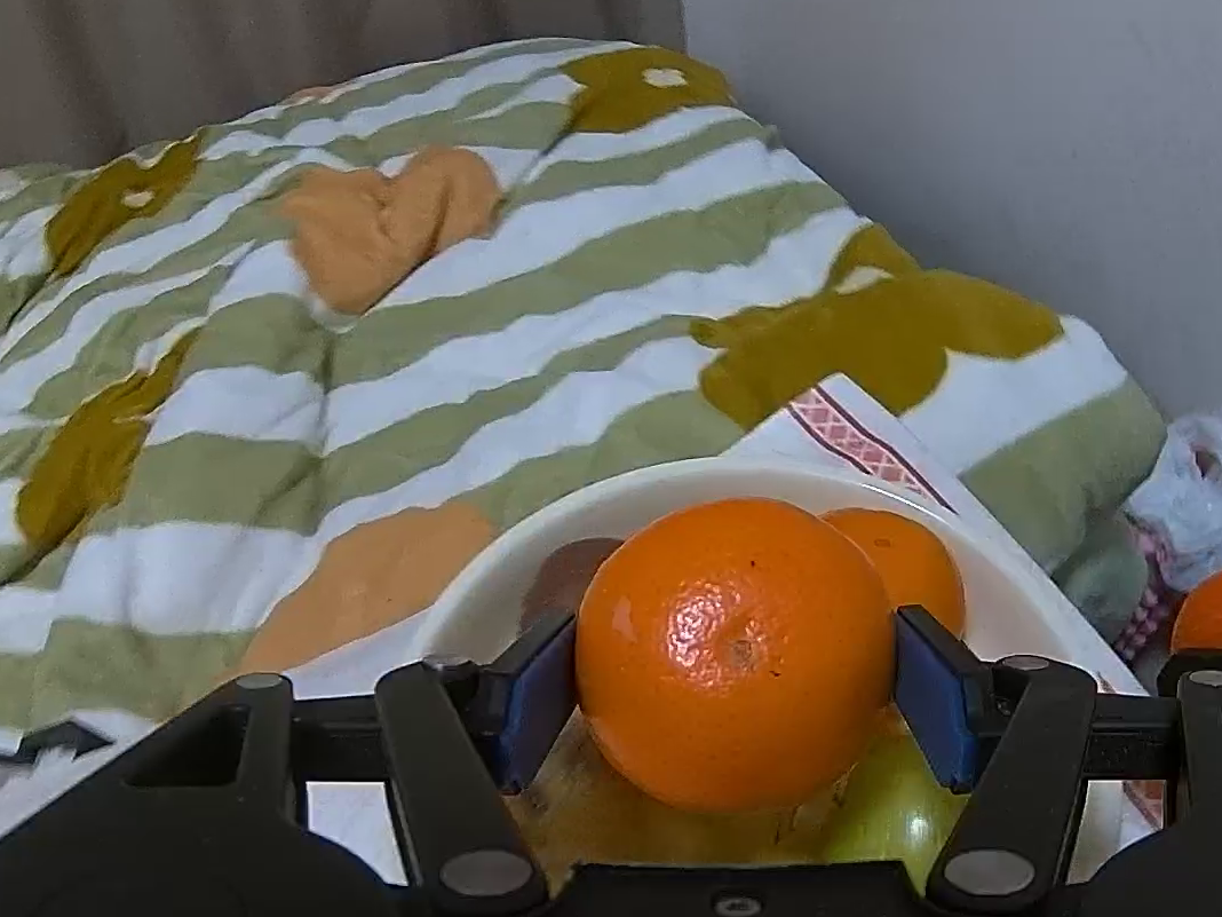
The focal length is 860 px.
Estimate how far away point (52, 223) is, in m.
0.74
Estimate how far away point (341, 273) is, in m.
0.66
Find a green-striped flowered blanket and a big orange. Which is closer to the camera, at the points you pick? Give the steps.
Green-striped flowered blanket: pixel (183, 413), depth ≈ 51.4 cm
Big orange: pixel (737, 630), depth ≈ 12.7 cm
Comparison: 12.7 < 51.4
Answer: big orange
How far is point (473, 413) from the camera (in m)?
0.58
